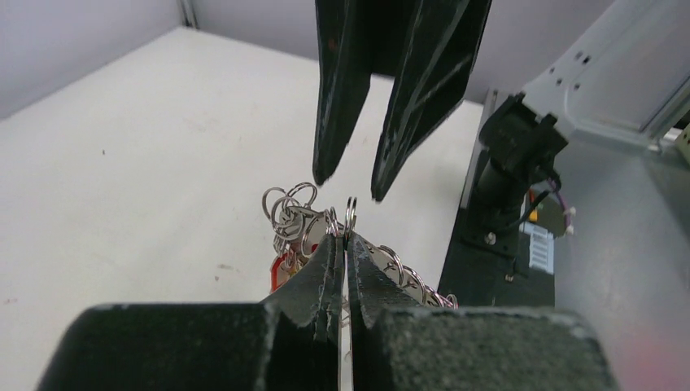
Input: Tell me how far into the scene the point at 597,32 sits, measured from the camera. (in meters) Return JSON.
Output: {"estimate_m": 0.353}
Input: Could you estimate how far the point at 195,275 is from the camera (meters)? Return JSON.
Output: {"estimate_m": 0.397}
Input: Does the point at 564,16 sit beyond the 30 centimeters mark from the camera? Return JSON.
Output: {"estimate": true}
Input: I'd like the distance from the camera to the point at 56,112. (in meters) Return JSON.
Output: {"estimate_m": 0.559}
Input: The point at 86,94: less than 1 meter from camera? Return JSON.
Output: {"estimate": true}
